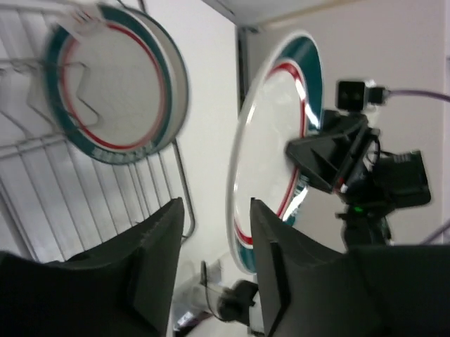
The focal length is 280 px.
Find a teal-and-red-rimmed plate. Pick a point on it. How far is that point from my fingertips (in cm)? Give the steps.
Where the fingertips would meet: pixel (215, 203), depth ≈ 14.9 cm
Teal-and-red-rimmed plate: pixel (108, 80), depth ≈ 34.7 cm
Ahead = object depth - fingertip depth = 34.7 - 14.9 = 19.8 cm
Right of the fingertips ≈ -14.5 cm
Down from the fingertips ≈ -13.1 cm
Straight-line distance = √(ahead² + right² + down²) = √(19.8² + (-14.5)² + (-13.1)²) = 27.8 cm
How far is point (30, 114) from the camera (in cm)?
36.4
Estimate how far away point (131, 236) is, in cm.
9.0
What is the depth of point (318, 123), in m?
0.318
